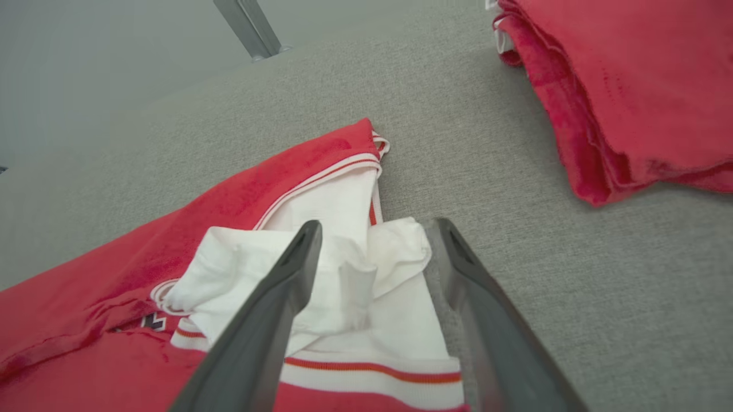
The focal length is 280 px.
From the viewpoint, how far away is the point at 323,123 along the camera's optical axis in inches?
9.17

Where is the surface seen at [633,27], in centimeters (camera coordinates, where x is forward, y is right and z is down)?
(14.9, 15.0, -9.9)

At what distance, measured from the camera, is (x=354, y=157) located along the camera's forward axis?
0.172 m

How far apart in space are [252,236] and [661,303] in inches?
7.99

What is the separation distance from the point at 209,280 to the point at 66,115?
951 millimetres

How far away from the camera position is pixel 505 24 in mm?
169

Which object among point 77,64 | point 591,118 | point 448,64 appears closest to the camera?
point 591,118

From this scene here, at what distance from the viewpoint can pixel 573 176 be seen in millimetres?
149

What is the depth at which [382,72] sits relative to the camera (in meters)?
0.249

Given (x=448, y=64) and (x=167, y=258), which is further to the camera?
(x=448, y=64)

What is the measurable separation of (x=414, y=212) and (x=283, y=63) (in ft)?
0.796

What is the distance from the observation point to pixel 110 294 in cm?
18.7

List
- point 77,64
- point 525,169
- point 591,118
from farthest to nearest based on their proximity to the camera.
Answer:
point 77,64
point 525,169
point 591,118

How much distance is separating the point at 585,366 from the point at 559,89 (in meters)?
0.137

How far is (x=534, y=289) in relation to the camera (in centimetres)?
14.1

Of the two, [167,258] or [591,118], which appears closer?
[591,118]

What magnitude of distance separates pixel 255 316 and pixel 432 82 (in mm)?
217

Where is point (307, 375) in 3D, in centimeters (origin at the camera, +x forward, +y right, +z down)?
(13.7, -2.8, 8.3)

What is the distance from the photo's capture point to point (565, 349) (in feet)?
0.420

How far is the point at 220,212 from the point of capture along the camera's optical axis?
187mm

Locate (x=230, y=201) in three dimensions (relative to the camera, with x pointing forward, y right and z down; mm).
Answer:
(187, -89, -2)

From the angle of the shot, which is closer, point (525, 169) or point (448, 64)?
point (525, 169)

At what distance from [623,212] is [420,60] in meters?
0.186
